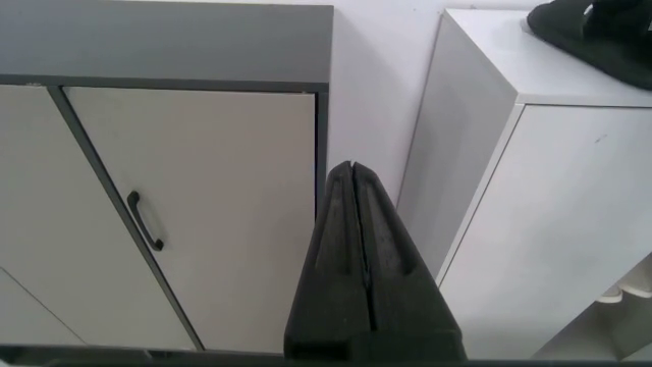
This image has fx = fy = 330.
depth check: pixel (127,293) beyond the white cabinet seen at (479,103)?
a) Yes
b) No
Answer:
a
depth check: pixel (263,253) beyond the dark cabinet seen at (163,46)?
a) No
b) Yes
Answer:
b
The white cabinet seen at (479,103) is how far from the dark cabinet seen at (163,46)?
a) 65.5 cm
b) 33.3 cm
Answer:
b
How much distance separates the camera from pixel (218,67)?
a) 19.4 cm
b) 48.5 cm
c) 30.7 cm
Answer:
c
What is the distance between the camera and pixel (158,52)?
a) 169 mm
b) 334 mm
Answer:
b
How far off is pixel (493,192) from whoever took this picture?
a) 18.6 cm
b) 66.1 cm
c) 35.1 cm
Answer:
c
